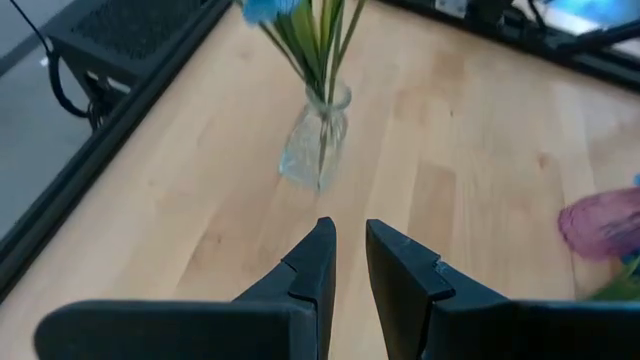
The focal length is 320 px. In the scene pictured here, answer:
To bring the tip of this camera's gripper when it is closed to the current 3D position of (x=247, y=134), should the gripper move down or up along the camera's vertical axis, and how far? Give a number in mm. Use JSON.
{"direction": "up", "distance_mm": 74}

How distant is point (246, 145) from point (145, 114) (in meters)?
0.115

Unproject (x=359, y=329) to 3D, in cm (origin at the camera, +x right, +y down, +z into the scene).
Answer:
(3.3, 12.9, 28.6)

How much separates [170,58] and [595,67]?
2.076ft

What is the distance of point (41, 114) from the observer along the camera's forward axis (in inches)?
47.75

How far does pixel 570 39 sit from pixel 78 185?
2.273 feet

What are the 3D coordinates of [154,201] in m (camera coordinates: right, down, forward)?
(-0.161, 0.017, 0.309)

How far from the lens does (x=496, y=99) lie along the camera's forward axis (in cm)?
46.3

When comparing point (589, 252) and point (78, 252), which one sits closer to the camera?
point (78, 252)

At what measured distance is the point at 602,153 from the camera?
0.445 meters

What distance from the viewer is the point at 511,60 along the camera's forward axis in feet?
1.685

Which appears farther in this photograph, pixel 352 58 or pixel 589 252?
pixel 352 58

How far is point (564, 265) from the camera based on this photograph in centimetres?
35.2

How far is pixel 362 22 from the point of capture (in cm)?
49.8

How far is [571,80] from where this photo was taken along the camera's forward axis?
20.24 inches

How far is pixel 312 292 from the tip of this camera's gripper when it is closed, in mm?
50

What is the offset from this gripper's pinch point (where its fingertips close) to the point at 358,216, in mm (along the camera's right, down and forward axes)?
(27, 16, 229)

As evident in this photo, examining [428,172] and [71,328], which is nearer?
[71,328]

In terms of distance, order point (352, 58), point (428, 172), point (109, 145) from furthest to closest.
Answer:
point (352, 58) > point (428, 172) > point (109, 145)

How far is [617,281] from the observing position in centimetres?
34.3

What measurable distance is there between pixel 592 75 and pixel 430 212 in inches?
16.55

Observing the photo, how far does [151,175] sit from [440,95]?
0.375 m

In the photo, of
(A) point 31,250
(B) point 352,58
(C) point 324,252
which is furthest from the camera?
(B) point 352,58

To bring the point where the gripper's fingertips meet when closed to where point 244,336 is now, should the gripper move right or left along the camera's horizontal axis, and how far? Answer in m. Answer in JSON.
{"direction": "left", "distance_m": 0.019}

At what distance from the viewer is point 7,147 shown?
113.8 cm

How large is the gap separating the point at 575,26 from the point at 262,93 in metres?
0.579

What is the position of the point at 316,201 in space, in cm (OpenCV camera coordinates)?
(-0.6, 1.9, 33.9)
